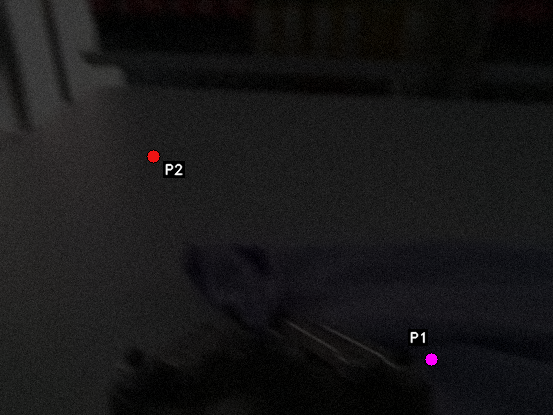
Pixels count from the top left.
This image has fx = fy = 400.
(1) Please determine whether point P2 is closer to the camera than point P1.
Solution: no
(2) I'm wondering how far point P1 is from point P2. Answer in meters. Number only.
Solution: 0.30
